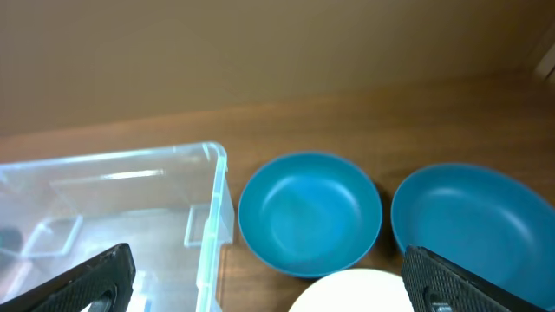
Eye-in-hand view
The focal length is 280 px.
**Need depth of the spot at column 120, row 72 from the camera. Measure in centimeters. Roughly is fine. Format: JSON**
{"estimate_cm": 56}

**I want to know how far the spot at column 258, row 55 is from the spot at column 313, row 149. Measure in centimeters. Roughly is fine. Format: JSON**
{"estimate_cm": 22}

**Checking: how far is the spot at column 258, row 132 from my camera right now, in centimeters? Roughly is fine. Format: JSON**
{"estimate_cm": 58}

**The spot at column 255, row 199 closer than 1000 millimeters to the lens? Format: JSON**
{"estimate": true}

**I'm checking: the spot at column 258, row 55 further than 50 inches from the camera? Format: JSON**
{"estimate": false}

